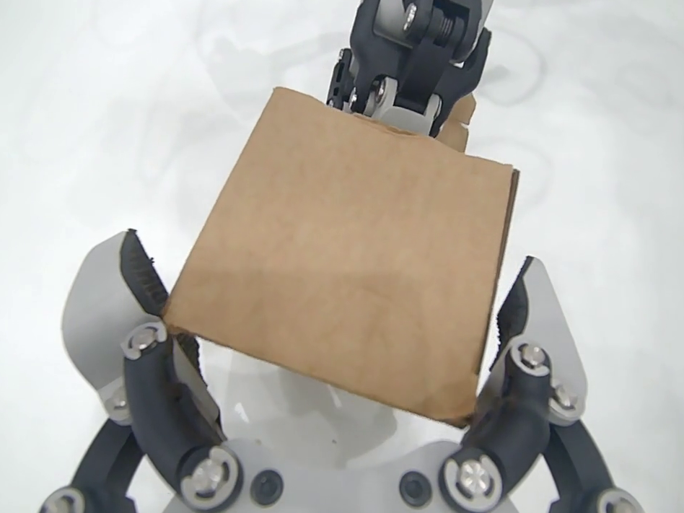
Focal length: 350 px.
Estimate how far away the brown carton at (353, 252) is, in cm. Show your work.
Physical size ~ 7.9 cm
Opposite edges: (215, 204), (493, 301)
Size in pixels = sqrt((493 - 215)**2 + (301 - 204)**2) = 294 px
Distance from the camera = focal length * physical size / size in pixels = 350 * 7.9 / 294 = 9.4 cm
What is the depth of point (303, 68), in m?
0.216
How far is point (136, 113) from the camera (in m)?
0.196
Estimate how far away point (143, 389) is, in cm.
6.9
